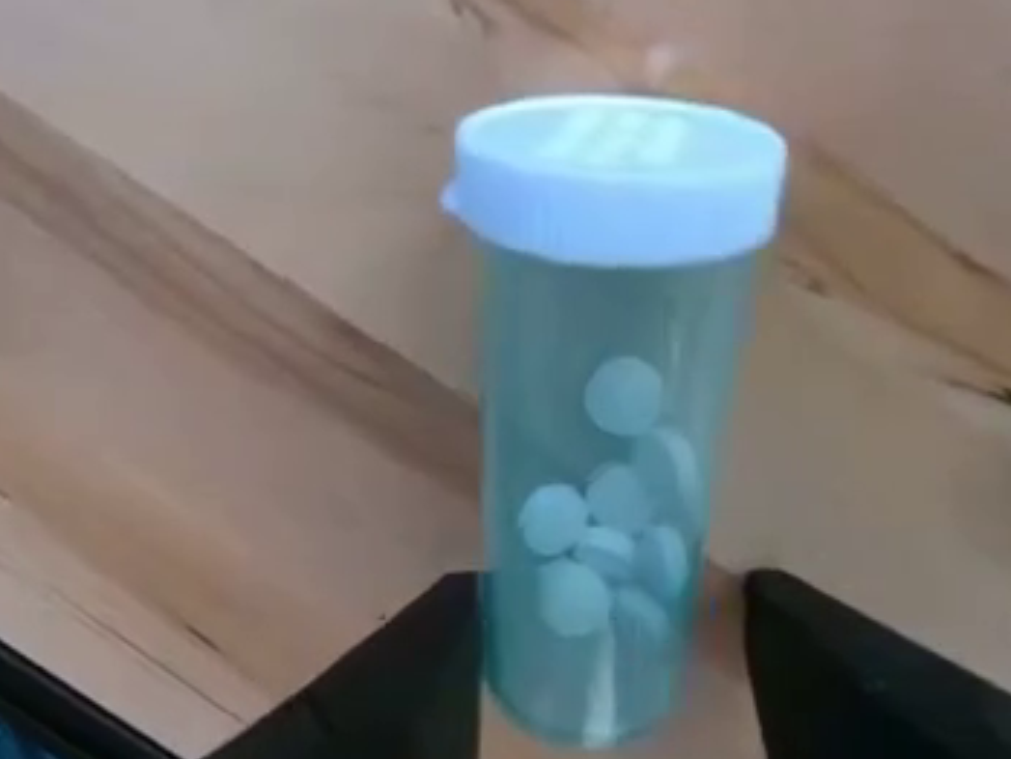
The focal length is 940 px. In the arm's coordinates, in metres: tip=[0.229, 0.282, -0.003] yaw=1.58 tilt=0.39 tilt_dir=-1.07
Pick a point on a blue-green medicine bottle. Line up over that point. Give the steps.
Blue-green medicine bottle: pixel (612, 447)
Spot straight below the gripper: (631, 605)
Offset right in the image ≈ -0.001 m
Offset up in the image ≈ 0.025 m
Image right, in the arm's axes = (cos(yaw), sin(yaw)) = (cos(1.58), sin(1.58)) = (-0.009, 1.000)
Image up, in the arm's axes = (-sin(yaw), cos(yaw)) = (-1.000, -0.009)
Move = offset right × image right + offset up × image up = -0.001 × (-0.009, 1.000) + 0.025 × (-1.000, -0.009) = (-0.025, -0.001) m
Goal = tip + move = (0.229, 0.282) + (-0.025, -0.001) = (0.204, 0.281) m
Length of the move = √((-0.025)² + (-0.001)²) = 0.025 m
Lined up before the move (within 0.02 m)? 0.025 ≥ 0.02, so no
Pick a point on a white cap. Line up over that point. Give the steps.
White cap: pixel (618, 169)
Spot straight below the gripper: (631, 605)
Offset right in the image ≈ -0.001 m
Offset up in the image ≈ 0.053 m
Image right, in the arm's axes = (cos(yaw), sin(yaw)) = (cos(1.58), sin(1.58)) = (-0.009, 1.000)
Image up, in the arm's axes = (-sin(yaw), cos(yaw)) = (-1.000, -0.009)
Move = offset right × image right + offset up × image up = -0.001 × (-0.009, 1.000) + 0.053 × (-1.000, -0.009) = (-0.053, -0.001) m
Goal = tip + move = (0.229, 0.282) + (-0.053, -0.001) = (0.176, 0.281) m
Length of the move = √((-0.053)² + (-0.001)²) = 0.053 m
Lined up before the move (within 0.02 m)? 0.053 ≥ 0.02, so no
